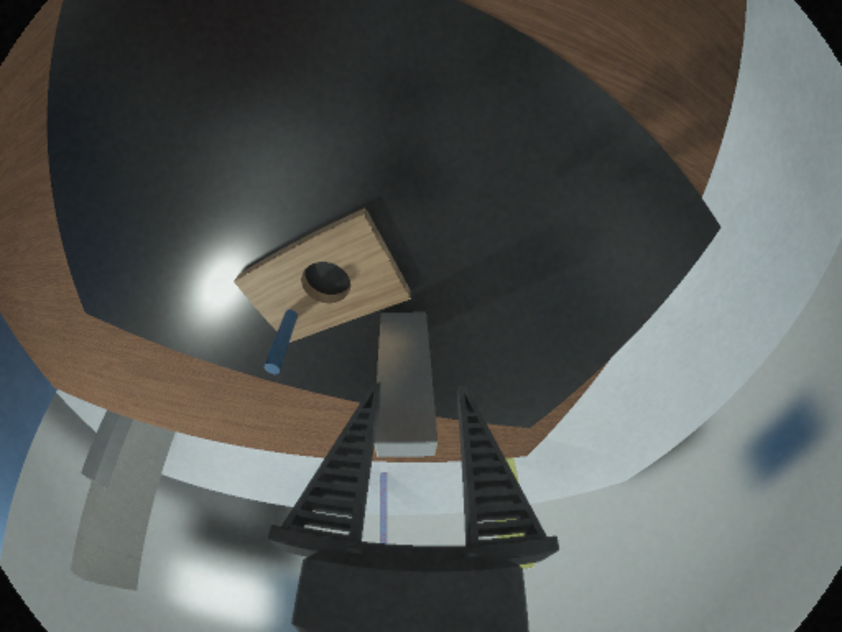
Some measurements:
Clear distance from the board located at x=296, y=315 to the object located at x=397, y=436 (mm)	10 mm
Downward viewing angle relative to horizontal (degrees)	48 deg
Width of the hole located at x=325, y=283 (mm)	38 mm
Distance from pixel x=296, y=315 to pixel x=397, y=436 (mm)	130 mm
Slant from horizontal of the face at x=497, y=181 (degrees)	0 deg
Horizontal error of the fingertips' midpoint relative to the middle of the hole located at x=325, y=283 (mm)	65 mm
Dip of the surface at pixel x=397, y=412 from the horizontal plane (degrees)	90 deg
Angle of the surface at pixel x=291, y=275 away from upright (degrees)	89 deg
